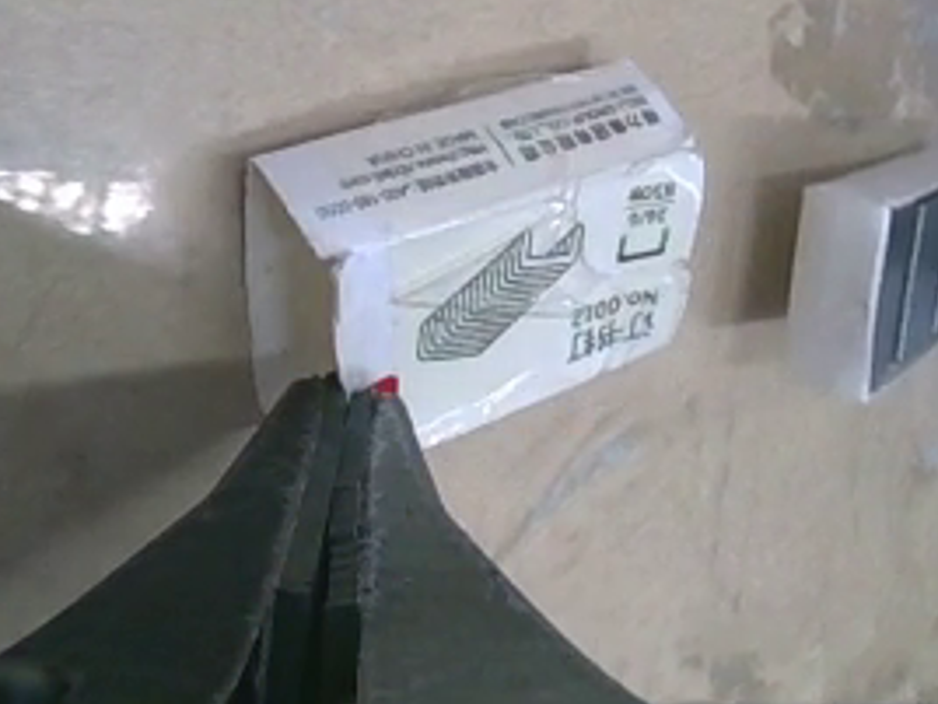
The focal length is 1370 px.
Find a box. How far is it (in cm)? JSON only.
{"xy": [488, 250], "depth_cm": 14.8}
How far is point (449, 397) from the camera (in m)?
0.154
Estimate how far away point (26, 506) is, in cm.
14.0
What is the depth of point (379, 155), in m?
0.148
